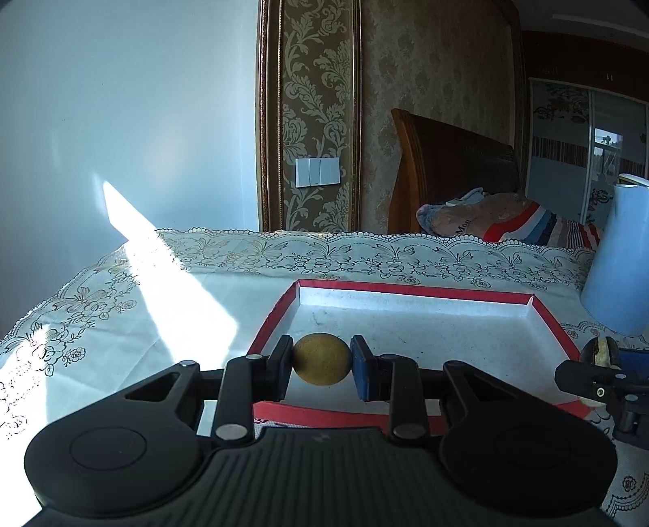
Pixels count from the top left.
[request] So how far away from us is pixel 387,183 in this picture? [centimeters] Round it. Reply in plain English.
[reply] 123 cm from the camera.
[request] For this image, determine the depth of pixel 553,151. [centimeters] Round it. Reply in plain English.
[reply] Somewhere near 251 cm.
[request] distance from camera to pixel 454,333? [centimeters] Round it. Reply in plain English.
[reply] It's about 31 cm away.
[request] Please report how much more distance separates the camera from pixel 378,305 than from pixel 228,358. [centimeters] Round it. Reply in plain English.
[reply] Close to 8 cm.
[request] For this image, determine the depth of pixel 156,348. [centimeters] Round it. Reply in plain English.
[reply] Estimated at 29 cm.
